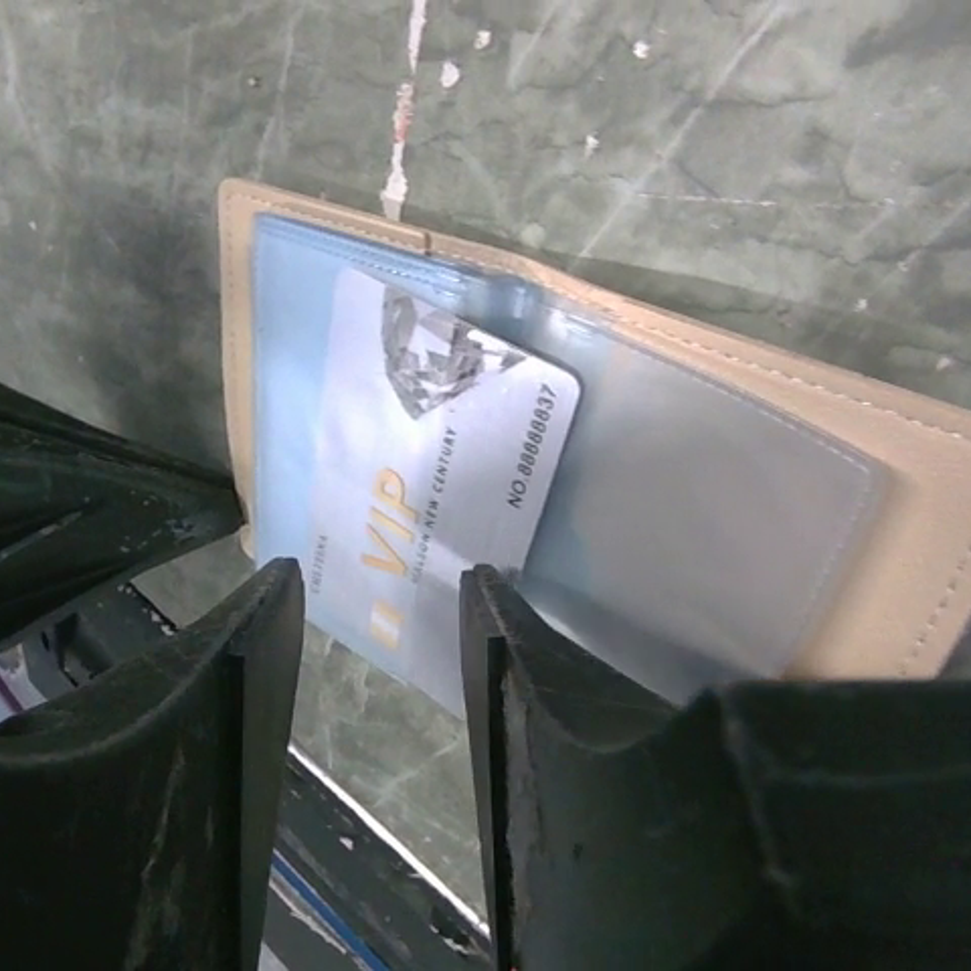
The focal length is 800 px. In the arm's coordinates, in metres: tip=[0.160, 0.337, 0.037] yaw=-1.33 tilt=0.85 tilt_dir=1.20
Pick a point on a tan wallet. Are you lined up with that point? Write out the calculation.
Tan wallet: pixel (965, 484)
Where the gripper would land if it went straight down: (437, 546)
Error right in the image ≈ 0.080 m
Error up in the image ≈ 0.035 m
Image right, in the arm's axes = (cos(yaw), sin(yaw)) = (cos(-1.33), sin(-1.33)) = (0.238, -0.971)
Image up, in the arm's axes = (-sin(yaw), cos(yaw)) = (0.971, 0.238)
Move = error right × image right + error up × image up = 0.080 × (0.238, -0.971) + 0.035 × (0.971, 0.238) = (0.053, -0.069) m
Target = tip + move = (0.160, 0.337) + (0.053, -0.069) = (0.213, 0.268) m
Distance to move = √(0.053² + (-0.069)²) = 0.087 m
Lined up (within 0.02 m)? 0.087 ≥ 0.02, so no
